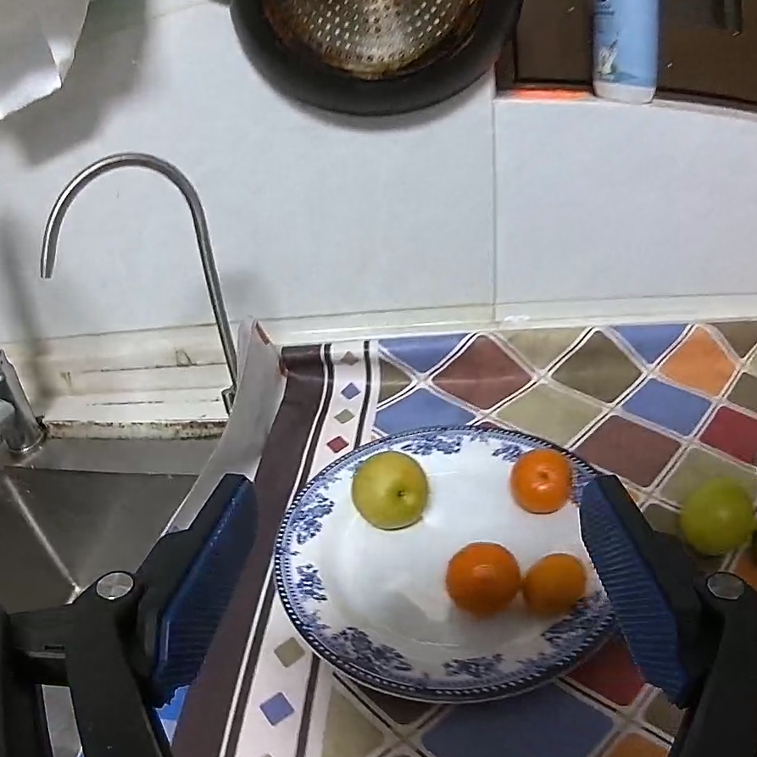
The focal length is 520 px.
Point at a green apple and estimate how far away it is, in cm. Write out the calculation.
Pixel: (390, 490)
Edges: (389, 451), (389, 529)
Span in pixels = 529 - 451 = 78 px
Real span ≈ 4.8 cm
Distance = focal length · real span / span in pixels = 520 · 4.8 / 78 = 32.0 cm
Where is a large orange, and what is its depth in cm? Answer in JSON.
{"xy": [484, 570], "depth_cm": 24.8}
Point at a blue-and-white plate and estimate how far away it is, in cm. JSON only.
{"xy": [366, 598], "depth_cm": 27.0}
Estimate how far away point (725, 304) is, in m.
0.47
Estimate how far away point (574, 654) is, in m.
0.22
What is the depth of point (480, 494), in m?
0.34
